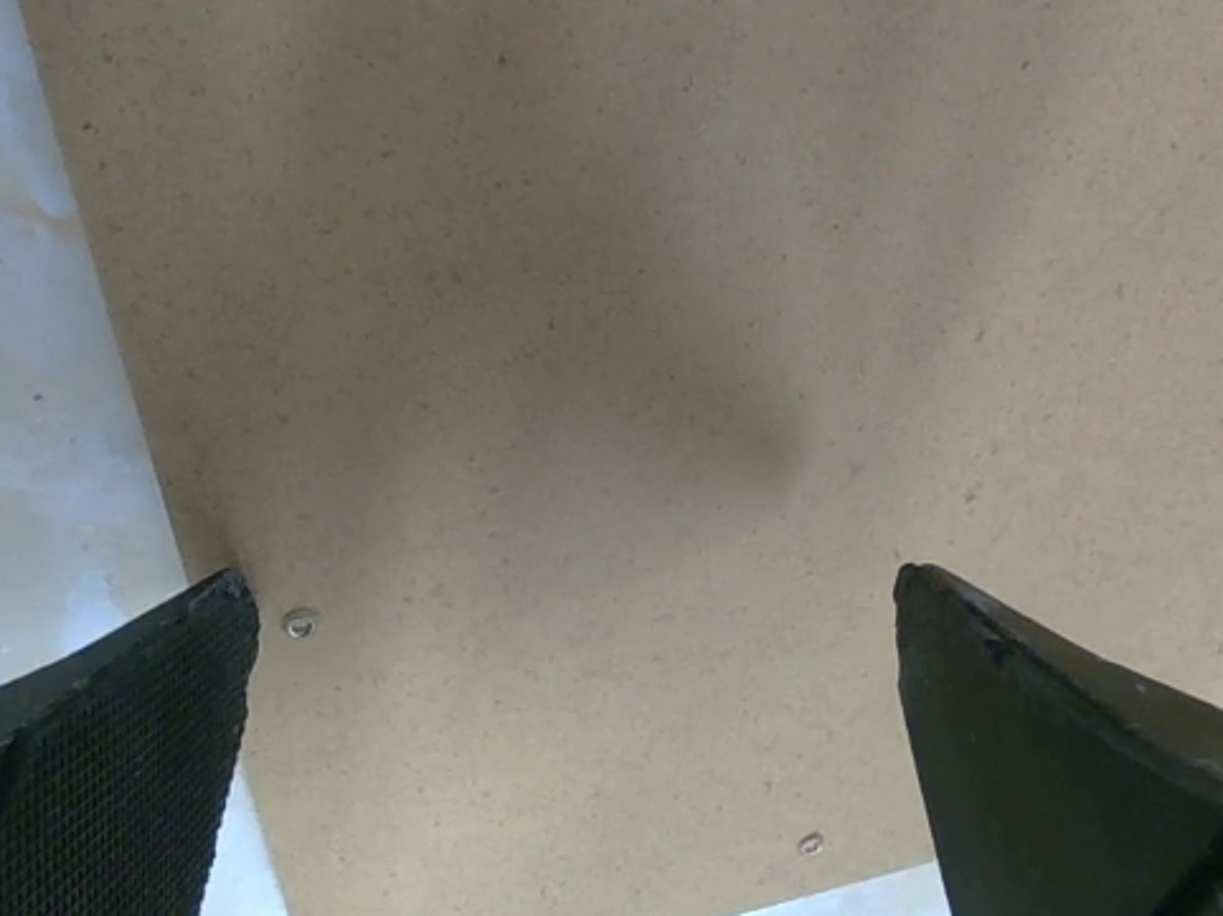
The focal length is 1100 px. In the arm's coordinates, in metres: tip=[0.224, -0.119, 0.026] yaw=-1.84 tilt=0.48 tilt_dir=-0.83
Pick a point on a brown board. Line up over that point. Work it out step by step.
Brown board: pixel (754, 222)
Going straight down, the gripper lands at: (548, 540)
Gap right in the picture ≈ 0.028 m
Gap up in the picture ≈ 0.046 m
Picture right, in the arm's axes = (cos(yaw), sin(yaw)) = (cos(-1.84), sin(-1.84)) = (-0.266, -0.964)
Picture up, in the arm's axes = (-sin(yaw), cos(yaw)) = (0.964, -0.266)
Move = gap right * picture right + gap up * picture up = 0.028 * (-0.266, -0.964) + 0.046 * (0.964, -0.266) = (0.037, -0.039) m
New position = tip + move = (0.224, -0.119) + (0.037, -0.039) = (0.261, -0.158) m
Length of the move = sqrt(0.037^2 + (-0.039)^2) = 0.054 m
Lined up already (within 0.02 m)? 0.054 >= 0.02, so no
